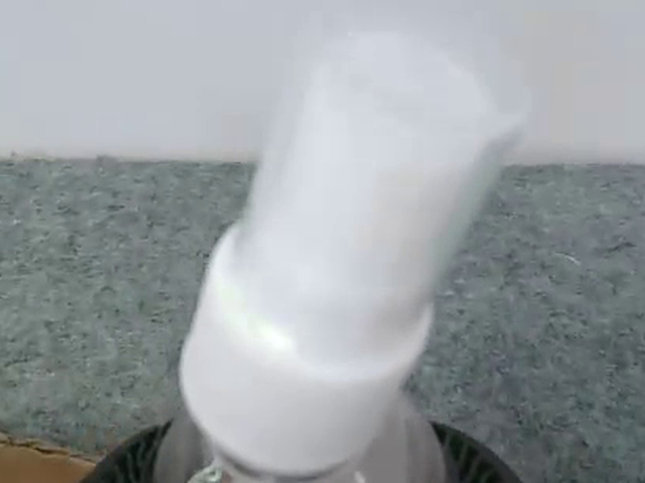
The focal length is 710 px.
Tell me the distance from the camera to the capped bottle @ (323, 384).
about 7.7 centimeters
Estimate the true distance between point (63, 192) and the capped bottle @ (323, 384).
about 23.4 centimeters
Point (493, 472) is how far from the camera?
about 10.5 centimeters
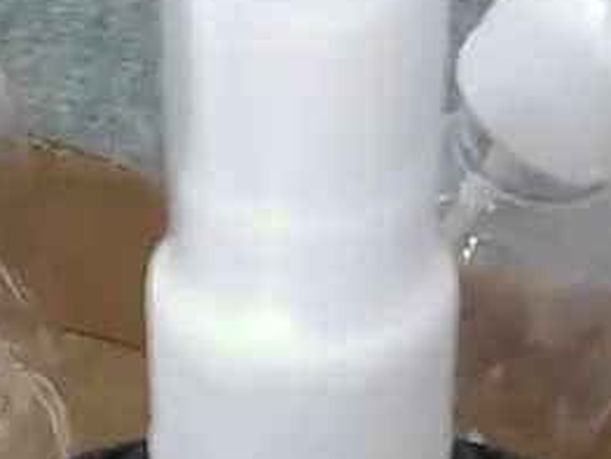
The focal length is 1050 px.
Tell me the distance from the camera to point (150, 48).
about 30.7 centimeters
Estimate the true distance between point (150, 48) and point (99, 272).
about 10.4 centimeters
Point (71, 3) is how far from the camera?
about 31.8 centimeters
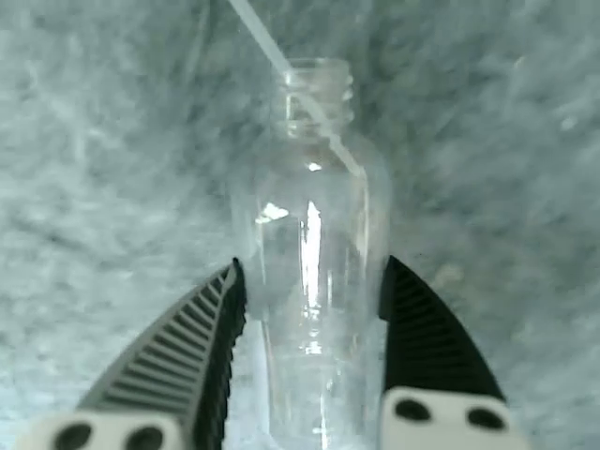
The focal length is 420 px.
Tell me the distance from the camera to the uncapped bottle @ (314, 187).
about 11.7 centimeters
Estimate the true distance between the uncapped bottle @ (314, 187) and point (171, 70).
about 4.9 centimeters
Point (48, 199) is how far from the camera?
about 13.0 centimeters
